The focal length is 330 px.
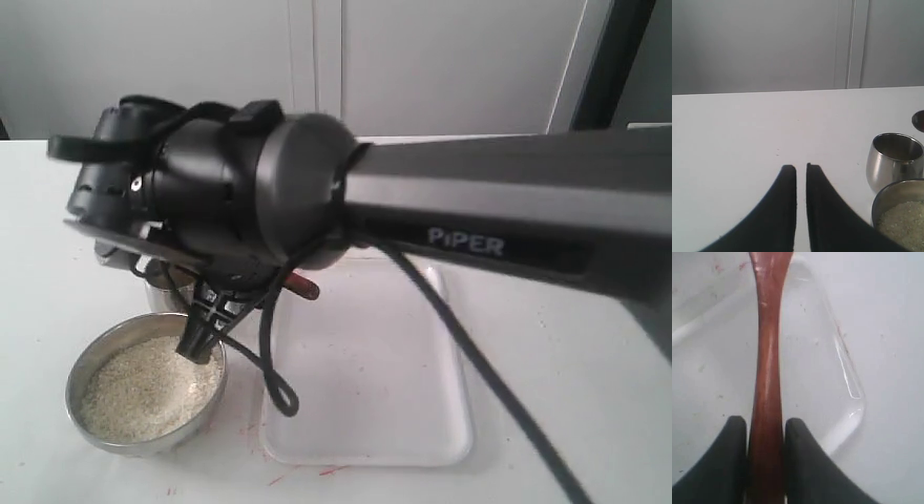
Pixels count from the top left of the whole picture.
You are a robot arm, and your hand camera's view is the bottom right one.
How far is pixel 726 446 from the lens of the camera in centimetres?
9.3

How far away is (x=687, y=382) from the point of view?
0.805 feet

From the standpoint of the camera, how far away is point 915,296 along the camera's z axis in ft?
1.38

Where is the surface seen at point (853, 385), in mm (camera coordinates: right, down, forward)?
(59, 8, 364)

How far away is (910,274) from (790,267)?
184 mm

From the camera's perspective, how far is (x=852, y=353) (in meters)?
0.36

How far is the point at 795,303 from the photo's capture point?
29.9 centimetres

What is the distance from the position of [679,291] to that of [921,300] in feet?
1.02

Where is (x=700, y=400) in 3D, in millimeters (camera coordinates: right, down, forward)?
(-76, 17, 254)

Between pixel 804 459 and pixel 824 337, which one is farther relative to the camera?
pixel 824 337

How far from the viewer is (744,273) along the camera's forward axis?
262mm

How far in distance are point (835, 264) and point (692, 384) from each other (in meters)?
0.18

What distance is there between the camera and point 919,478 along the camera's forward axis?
470 millimetres

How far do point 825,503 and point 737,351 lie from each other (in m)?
0.21

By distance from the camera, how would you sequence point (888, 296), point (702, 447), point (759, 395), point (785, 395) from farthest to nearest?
point (888, 296) → point (785, 395) → point (702, 447) → point (759, 395)

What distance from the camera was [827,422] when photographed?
0.35m

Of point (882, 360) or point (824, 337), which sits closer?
point (824, 337)
